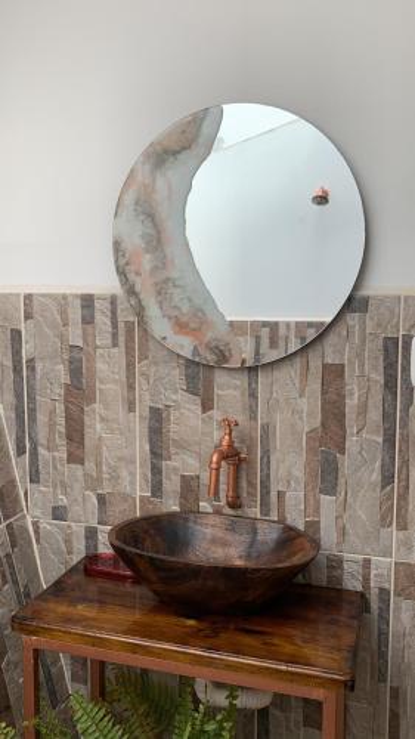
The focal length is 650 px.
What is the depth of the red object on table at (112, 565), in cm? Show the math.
Opposite edges: (84, 568), (134, 577)
Physical size ≈ 13.9 cm
Apparent size = √((134 − 84)² + (577 − 568)²) = 51 px
Depth = focal length × physical size / apparent size = 650 × 13.9 / 51 = 177.2 cm
